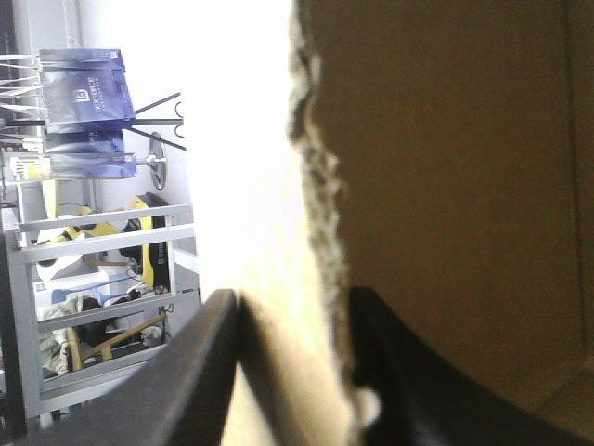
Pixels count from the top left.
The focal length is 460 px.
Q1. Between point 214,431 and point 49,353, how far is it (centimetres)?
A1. I get 411.9 centimetres.

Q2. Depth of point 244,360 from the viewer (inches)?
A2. I'd say 4.6 inches.

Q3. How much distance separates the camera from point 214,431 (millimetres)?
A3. 89 millimetres, roughly.

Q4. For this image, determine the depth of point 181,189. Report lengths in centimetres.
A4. Depth: 328.1 centimetres.

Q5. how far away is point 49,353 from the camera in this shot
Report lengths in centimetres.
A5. 358.1 centimetres from the camera.

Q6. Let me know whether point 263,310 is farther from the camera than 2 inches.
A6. Yes.

